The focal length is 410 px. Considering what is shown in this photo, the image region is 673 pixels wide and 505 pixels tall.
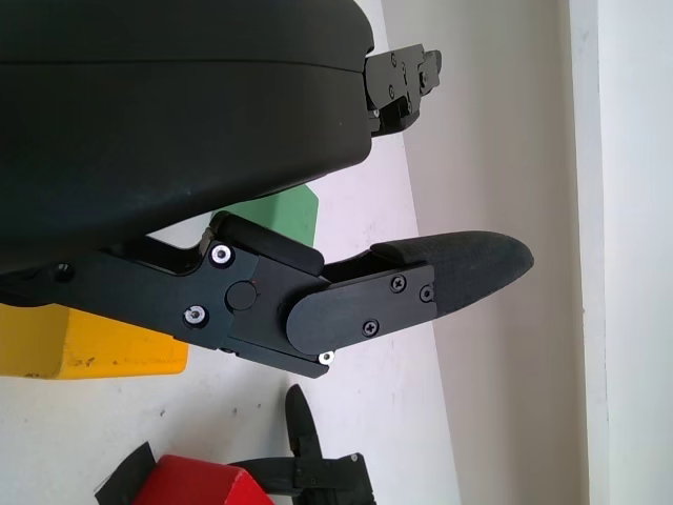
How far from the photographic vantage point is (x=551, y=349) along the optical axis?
581 millimetres

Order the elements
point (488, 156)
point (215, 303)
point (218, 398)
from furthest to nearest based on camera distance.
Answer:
point (488, 156) → point (218, 398) → point (215, 303)

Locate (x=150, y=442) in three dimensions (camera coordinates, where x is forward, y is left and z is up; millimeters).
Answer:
(193, 87, -91)

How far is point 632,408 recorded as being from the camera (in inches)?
21.56

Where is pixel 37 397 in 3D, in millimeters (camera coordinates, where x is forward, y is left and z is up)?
(150, 110, -54)

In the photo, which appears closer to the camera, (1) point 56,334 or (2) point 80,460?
(1) point 56,334

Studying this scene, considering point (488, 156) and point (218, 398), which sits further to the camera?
point (488, 156)

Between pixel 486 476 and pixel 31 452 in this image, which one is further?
pixel 486 476

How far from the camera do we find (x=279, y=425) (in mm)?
282

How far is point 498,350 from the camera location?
613mm

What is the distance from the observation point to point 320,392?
0.330 metres

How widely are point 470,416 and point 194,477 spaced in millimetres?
586

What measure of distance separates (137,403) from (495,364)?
21.93 inches

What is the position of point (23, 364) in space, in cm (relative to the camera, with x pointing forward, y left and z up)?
(12.0, 9.2, -3.4)

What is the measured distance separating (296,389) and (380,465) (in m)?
0.195

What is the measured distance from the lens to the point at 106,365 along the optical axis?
124mm

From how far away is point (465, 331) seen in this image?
0.622 metres

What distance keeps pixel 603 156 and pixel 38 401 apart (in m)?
0.544

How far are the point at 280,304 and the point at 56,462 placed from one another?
136 millimetres

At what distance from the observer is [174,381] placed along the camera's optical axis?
0.682 feet

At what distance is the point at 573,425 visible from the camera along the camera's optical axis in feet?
1.993

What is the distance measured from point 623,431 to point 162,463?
0.620 metres

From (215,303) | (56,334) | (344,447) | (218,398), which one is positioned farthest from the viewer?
(344,447)
